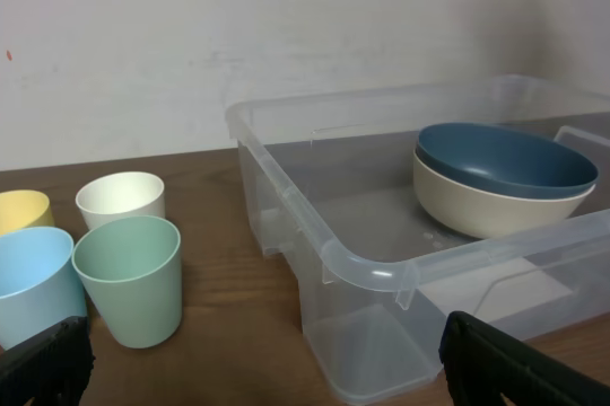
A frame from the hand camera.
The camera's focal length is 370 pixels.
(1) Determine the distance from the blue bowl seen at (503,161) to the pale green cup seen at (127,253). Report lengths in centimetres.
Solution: Approx. 42cm.
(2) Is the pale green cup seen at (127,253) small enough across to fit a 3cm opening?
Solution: No.
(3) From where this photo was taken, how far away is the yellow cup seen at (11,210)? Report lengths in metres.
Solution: Approx. 0.34m.
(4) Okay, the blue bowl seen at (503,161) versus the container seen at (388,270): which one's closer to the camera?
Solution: The container.
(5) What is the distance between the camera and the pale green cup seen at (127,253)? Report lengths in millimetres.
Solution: Approx. 308mm.
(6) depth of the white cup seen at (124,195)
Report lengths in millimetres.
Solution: Approx. 365mm.
